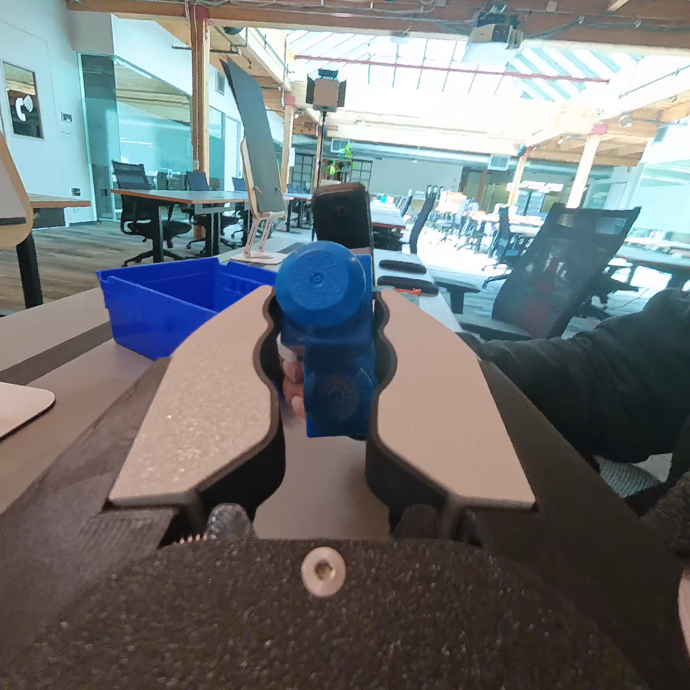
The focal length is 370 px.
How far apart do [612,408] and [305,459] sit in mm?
290

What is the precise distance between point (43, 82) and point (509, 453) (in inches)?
268.74

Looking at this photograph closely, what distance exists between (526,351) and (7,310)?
299.4 cm

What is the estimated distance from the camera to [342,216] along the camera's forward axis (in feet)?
0.91

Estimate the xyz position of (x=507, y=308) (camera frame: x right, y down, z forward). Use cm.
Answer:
(56.4, -13.3, 129.8)

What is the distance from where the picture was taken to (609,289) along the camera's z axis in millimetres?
3545

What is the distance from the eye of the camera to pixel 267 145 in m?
1.24

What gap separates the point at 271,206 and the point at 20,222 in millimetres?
954

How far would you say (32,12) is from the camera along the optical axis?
13.388 feet

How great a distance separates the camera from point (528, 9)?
394.5cm

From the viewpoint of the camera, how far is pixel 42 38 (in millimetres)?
4262

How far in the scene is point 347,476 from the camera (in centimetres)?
33.5

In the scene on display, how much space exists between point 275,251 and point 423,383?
1452 mm

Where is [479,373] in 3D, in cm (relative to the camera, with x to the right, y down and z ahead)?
(3.2, 0.6, 9.1)

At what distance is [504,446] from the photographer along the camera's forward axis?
0.07m

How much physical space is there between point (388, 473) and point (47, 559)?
0.06 m

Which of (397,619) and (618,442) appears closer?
(397,619)

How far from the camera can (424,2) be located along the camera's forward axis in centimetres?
407.8

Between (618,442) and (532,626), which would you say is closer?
(532,626)

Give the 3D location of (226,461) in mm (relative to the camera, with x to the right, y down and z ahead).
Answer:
(-22, 21, 68)
